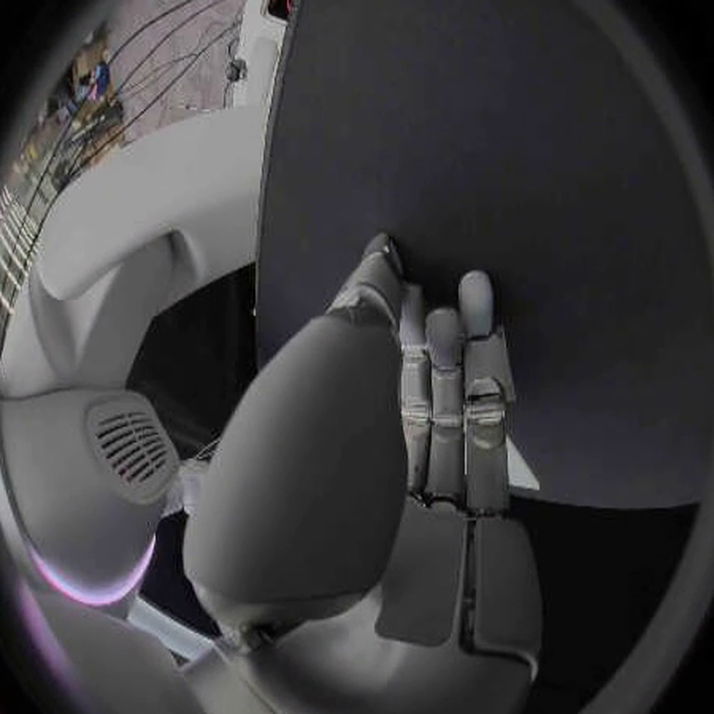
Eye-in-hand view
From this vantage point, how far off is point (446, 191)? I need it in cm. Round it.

8 cm

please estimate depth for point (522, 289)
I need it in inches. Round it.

3 in

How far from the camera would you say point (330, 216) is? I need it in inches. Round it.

5 in

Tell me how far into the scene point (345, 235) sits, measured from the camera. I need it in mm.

121 mm

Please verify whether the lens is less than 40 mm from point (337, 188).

Nope

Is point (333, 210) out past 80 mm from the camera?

Yep

